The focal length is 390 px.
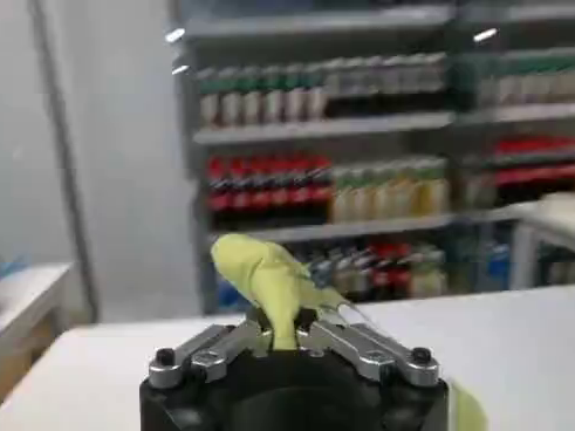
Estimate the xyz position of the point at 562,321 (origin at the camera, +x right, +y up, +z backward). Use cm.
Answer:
(41.7, -16.2, -61.6)

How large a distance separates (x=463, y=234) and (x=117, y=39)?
1.639 meters

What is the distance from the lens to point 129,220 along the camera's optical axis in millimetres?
1849

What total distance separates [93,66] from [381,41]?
1252 millimetres

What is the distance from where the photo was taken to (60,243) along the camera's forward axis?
5.987 ft

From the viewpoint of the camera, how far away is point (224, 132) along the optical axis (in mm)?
1275

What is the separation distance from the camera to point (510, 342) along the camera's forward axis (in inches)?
22.24

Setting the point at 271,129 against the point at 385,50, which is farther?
the point at 385,50

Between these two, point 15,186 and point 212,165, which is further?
point 15,186

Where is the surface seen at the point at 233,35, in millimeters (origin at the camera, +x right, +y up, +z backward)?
(-184, 608, -1301)

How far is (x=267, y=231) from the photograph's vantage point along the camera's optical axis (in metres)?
1.353

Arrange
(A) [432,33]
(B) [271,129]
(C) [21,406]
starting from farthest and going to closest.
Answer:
1. (A) [432,33]
2. (B) [271,129]
3. (C) [21,406]

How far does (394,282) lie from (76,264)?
1.501 metres

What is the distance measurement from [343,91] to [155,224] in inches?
43.22

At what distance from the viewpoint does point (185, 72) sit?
3.945ft

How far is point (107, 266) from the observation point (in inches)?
74.28

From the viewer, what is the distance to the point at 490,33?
122.6 cm

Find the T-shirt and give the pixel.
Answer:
(268,281)
